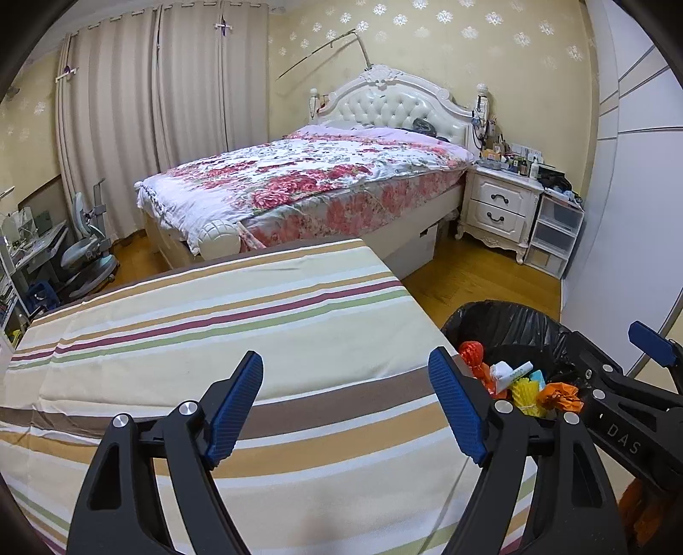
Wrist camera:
Compute the depth of the point at (147, 273) in camera coordinates.
[A] 2988 millimetres
[B] 1558 millimetres
Answer:
[B]
Next, the distance between the point at (367, 336) and the point at (520, 252).
[A] 366 millimetres
[B] 1710 millimetres
[C] 3697 millimetres
[D] 791 millimetres
Answer:
[B]
In this image, which is closer: the point at (367, 336) or the point at (520, 252)?
[A] the point at (367, 336)
[B] the point at (520, 252)
Answer:
[A]
depth from camera for the point at (135, 297)
[A] 309 millimetres
[B] 193 millimetres
Answer:
[A]
Can you tell if the point at (145, 222) is closer to the camera than the point at (138, 377)?
[A] No
[B] Yes
Answer:
[A]
What's the distance to the point at (384, 235) from the camera position?
[A] 1693 millimetres
[B] 1027 millimetres
[C] 2793 millimetres
[D] 4605 millimetres
Answer:
[B]
What distance separates the point at (135, 297) from the point at (145, 222)?
[A] 3900 millimetres
[B] 1849 millimetres
Answer:
[B]
